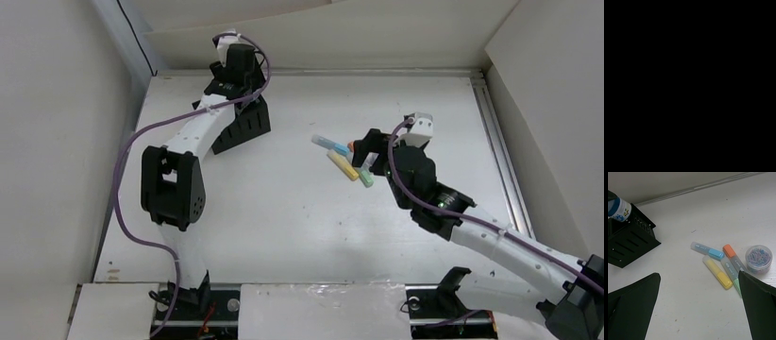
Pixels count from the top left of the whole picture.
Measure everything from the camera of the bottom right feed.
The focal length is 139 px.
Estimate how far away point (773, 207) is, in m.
0.414
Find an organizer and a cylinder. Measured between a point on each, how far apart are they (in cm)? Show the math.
Organizer: pixel (624, 244), depth ≈ 44.9 cm
Cylinder: pixel (614, 208), depth ≈ 36.2 cm
Gap across the image ≈ 8.9 cm
Depth gap = 44.9 - 36.2 = 8.7 cm
Distance = sqrt(gap across the image^2 + depth gap^2) = sqrt(8.9^2 + 8.7^2) = 12.4 cm
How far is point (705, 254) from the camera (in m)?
0.430
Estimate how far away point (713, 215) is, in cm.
48.3
